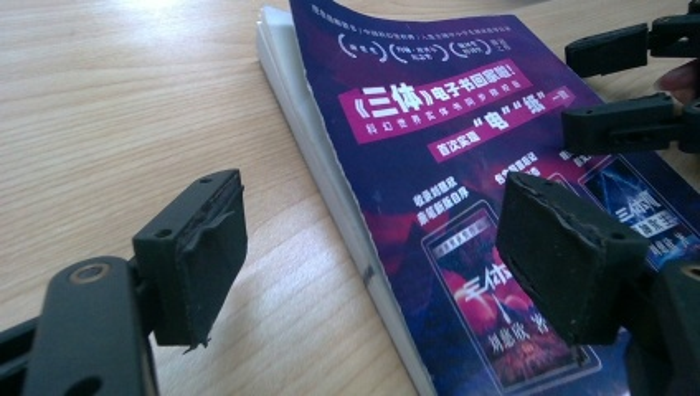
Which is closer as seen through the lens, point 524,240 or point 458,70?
point 524,240

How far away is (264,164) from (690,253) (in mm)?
192

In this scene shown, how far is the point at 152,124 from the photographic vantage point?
0.501ft

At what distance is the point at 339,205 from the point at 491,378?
0.08m

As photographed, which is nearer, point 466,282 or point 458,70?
point 466,282

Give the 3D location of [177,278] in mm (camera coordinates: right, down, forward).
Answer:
(-33, 15, 69)

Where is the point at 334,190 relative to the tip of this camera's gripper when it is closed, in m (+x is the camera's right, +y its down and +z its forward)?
(-0.011, 0.002, 0.030)

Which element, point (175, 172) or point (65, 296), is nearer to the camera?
point (65, 296)

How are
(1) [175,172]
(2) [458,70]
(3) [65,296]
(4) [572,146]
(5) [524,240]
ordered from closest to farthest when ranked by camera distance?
1. (3) [65,296]
2. (5) [524,240]
3. (1) [175,172]
4. (4) [572,146]
5. (2) [458,70]

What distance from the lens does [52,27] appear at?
0.559 feet

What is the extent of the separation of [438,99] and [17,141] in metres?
0.18

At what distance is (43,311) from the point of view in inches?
2.28

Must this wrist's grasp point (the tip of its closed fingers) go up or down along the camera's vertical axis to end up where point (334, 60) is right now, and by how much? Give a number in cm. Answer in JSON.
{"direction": "up", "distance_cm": 5.7}

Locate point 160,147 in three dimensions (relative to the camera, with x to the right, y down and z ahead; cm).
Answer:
(-7.8, -2.1, 14.7)

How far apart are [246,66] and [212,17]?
43mm

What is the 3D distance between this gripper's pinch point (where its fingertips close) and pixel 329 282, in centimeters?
4.5

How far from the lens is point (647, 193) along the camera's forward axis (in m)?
0.17

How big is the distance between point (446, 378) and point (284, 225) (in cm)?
7.8

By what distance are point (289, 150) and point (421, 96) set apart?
0.07 metres

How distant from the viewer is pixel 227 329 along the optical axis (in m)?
0.12

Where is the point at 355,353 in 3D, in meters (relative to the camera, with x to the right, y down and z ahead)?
(0.002, 0.053, 0.121)

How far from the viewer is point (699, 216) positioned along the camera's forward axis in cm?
17.3

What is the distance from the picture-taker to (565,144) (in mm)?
179

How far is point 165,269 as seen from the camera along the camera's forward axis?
0.07 metres

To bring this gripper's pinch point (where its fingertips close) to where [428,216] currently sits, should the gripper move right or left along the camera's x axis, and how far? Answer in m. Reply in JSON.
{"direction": "right", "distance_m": 0.026}

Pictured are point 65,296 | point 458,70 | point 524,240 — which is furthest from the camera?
point 458,70

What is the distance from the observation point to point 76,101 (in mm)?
151
